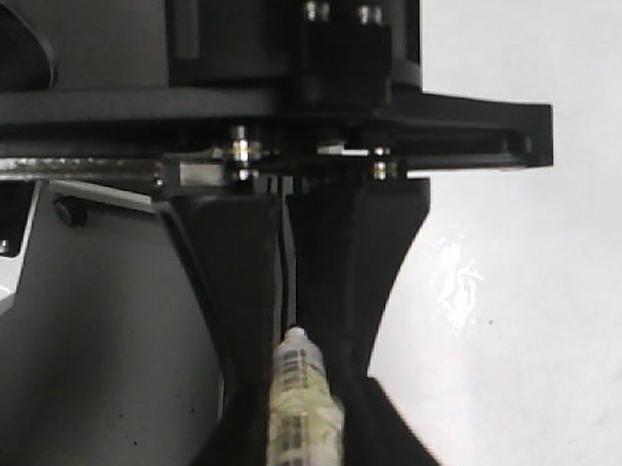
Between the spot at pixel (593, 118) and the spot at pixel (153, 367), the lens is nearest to the spot at pixel (593, 118).
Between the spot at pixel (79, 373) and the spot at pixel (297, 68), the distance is 49.2 inches.
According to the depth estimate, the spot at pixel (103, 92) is 5.7 inches from the camera.
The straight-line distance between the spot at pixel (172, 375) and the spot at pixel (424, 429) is 39.8 inches.
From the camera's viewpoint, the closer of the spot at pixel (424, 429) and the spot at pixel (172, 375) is the spot at pixel (424, 429).
